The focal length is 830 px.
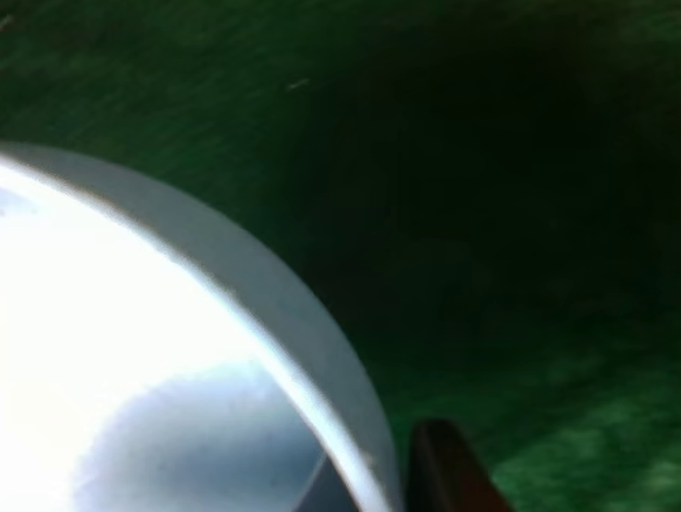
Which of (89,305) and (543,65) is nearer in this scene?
(89,305)

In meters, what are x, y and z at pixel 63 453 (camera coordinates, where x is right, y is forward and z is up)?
(-0.044, 0.133, -0.031)

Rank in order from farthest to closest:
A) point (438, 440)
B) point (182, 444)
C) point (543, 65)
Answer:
1. point (543, 65)
2. point (182, 444)
3. point (438, 440)

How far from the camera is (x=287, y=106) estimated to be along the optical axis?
0.251 meters

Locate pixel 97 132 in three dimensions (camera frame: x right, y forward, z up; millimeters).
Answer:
(-74, 257, 38)

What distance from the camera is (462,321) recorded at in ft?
0.852

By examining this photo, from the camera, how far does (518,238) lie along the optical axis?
0.254m

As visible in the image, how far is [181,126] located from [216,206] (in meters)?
0.026

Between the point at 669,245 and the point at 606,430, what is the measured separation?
62 mm

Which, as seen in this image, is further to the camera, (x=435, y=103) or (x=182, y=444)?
(x=435, y=103)

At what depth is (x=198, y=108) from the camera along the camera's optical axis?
253 millimetres

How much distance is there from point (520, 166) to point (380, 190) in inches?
1.68

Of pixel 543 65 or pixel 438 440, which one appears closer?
pixel 438 440

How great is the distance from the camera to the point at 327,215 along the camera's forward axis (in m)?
0.256

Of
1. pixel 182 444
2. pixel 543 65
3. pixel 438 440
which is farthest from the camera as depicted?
pixel 543 65

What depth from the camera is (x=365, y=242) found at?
25.7cm

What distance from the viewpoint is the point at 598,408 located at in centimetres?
26.2

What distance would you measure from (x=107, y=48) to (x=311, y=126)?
64mm

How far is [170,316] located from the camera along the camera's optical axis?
0.125 meters

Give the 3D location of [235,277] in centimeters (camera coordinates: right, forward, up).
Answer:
(-1.1, 8.9, -0.2)

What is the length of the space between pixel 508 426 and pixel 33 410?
0.561 ft

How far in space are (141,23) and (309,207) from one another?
73 mm

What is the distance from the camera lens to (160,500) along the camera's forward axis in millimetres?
134
